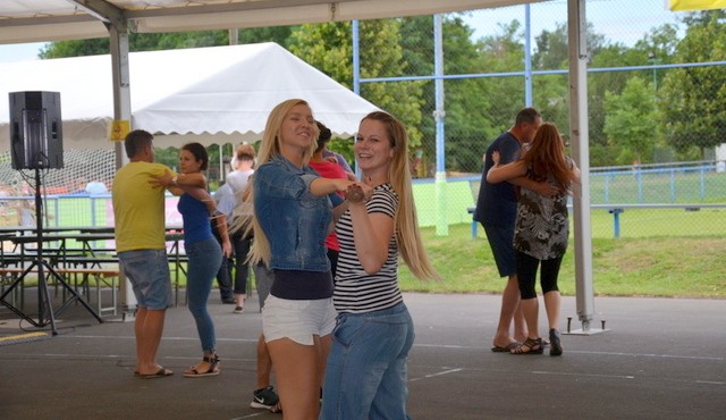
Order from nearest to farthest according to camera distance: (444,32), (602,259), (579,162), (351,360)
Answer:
(351,360)
(579,162)
(602,259)
(444,32)

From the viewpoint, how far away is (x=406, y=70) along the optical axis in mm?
29328

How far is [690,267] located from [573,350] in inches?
314

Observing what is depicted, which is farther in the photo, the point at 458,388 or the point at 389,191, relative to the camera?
the point at 458,388

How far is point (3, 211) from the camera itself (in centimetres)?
2623

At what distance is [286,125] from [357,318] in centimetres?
101

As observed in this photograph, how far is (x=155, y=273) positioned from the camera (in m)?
9.31

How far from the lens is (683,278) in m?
17.1

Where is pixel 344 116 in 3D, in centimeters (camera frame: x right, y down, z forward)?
(-23, -117, 1553)

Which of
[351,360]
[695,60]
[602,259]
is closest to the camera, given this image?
[351,360]

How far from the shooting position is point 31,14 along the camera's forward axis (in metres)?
13.9

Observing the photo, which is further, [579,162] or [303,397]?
[579,162]

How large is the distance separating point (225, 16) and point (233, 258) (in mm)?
3936

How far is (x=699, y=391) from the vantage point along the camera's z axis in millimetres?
8242

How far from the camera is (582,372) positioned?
9.09 m

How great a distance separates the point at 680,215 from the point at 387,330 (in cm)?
2037

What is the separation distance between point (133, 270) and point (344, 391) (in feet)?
16.5

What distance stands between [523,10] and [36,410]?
16.3 m

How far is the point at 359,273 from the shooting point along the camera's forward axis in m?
4.71

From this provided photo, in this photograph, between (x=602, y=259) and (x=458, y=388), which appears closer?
(x=458, y=388)

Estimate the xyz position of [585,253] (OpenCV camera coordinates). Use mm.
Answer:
(2004, 393, 11195)

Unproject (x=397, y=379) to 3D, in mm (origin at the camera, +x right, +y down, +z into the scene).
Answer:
(133, 651, 4781)

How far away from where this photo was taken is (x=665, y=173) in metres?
21.8
